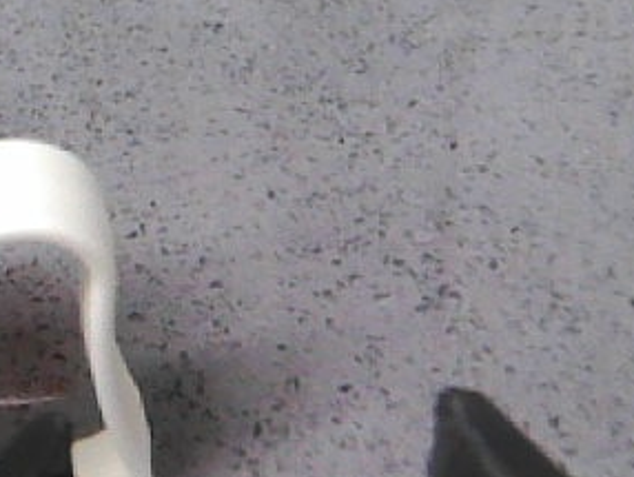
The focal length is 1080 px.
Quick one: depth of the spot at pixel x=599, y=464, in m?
0.198 metres

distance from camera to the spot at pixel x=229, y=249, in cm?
23.6 centimetres

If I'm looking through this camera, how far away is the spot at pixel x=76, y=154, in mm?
260 millimetres

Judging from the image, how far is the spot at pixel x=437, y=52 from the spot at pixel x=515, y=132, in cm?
3.7 centimetres

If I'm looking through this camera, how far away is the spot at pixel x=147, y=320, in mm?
222 millimetres

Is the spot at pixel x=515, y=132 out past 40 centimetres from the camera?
no

